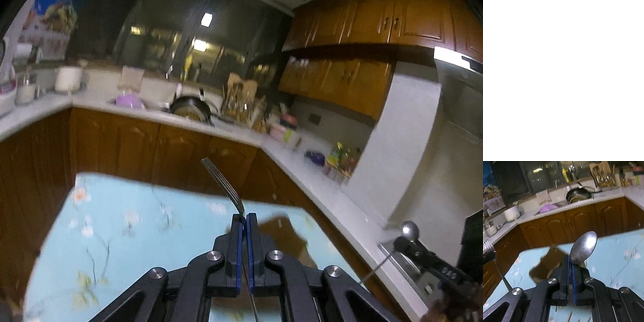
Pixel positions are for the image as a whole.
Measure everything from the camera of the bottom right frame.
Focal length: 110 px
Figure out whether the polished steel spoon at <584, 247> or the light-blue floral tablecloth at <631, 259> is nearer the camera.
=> The polished steel spoon.
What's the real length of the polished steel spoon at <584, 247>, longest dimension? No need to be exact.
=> Roughly 4 cm.
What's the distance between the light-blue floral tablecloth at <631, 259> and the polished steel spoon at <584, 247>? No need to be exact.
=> Roughly 34 cm.
